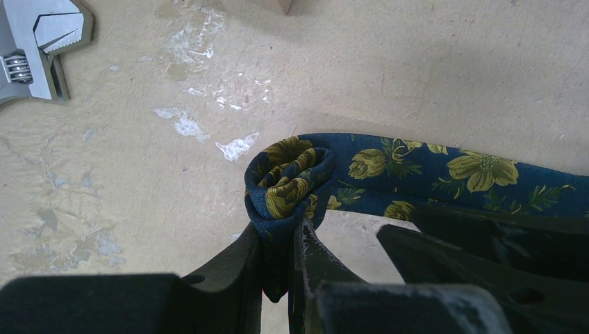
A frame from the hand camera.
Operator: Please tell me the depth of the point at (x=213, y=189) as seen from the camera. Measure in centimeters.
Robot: 21.5 cm.
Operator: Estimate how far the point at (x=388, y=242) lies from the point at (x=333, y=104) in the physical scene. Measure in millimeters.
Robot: 91 mm.
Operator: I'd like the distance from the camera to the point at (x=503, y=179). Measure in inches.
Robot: 7.3 in.
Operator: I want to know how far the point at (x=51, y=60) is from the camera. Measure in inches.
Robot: 7.6 in.
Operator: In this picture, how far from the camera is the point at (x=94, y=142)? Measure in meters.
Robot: 0.213 m.
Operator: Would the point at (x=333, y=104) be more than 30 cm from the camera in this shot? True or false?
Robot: False.
